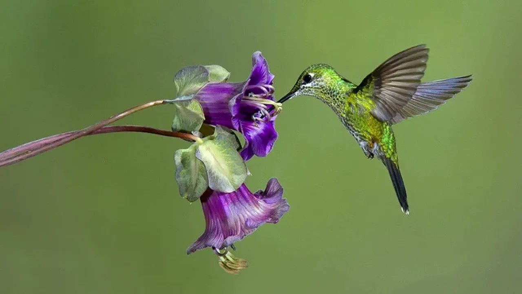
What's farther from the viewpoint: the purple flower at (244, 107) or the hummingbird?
It would be the hummingbird.
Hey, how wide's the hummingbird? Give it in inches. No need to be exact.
5 inches or so.
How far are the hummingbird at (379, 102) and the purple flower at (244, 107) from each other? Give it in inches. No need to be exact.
Looks like 7 inches.
